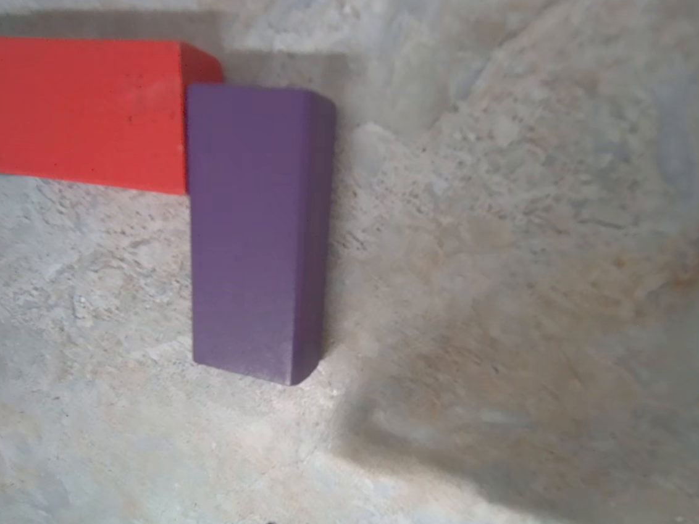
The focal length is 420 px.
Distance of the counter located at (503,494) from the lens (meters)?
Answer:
around 0.101 meters
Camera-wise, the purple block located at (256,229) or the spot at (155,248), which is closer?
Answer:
the purple block located at (256,229)
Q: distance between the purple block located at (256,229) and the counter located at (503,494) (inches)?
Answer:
around 3.4 inches
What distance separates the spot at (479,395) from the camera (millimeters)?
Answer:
around 100 millimeters
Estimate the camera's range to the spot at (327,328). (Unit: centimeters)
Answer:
around 11.1 centimeters
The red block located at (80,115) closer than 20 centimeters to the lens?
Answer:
yes
